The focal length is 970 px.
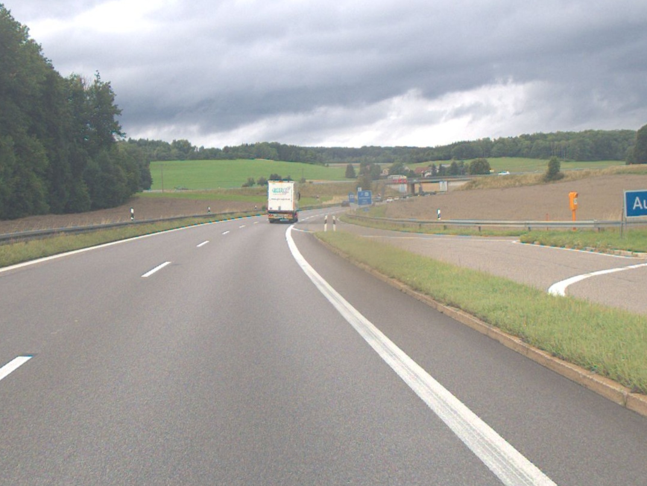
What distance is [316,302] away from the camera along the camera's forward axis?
1653cm

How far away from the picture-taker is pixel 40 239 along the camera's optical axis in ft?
103

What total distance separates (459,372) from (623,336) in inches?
69.3

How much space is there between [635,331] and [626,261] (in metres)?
18.5

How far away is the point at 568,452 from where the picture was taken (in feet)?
20.9

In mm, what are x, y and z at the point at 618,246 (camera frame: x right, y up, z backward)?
(9674, -91, -32734)

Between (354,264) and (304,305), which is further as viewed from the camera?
(354,264)

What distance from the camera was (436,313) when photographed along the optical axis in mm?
14815

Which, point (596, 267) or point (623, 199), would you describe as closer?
point (596, 267)

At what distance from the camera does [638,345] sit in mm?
9470

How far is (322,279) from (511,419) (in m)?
14.3

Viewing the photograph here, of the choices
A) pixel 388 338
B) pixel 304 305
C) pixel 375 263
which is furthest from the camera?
pixel 375 263

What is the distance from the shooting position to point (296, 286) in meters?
19.7

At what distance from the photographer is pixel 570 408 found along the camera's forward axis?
7891mm

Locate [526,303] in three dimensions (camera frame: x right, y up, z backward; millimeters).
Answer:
(2700, -773, -13278)

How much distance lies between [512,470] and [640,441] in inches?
52.2

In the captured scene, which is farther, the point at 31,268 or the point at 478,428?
the point at 31,268

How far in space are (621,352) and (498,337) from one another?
10.2 ft

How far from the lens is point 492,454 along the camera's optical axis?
6340mm

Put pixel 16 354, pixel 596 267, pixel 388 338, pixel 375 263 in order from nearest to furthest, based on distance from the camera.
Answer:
pixel 16 354, pixel 388 338, pixel 375 263, pixel 596 267

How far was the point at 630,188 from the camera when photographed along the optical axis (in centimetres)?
3590

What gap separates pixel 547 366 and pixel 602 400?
1.76 m

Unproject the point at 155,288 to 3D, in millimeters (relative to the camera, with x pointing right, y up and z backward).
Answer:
(-3236, -829, -18581)
